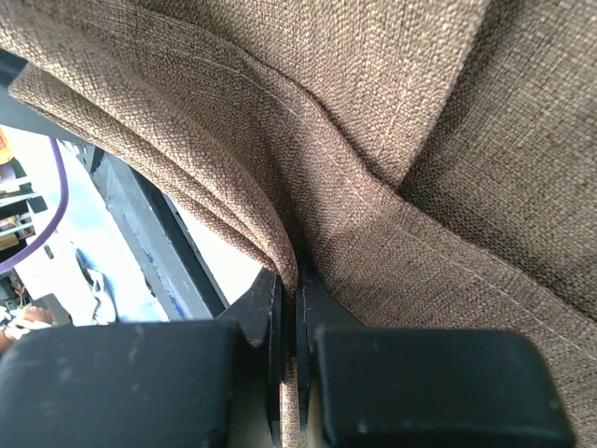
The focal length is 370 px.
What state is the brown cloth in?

Folded and pinched by the gripper

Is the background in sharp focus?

No, the background at the left is blurry and very bright.

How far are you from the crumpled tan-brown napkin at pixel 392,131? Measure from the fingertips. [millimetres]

The crumpled tan-brown napkin at pixel 392,131 lies roughly 80 millimetres from the fingertips.

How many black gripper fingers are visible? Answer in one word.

Two

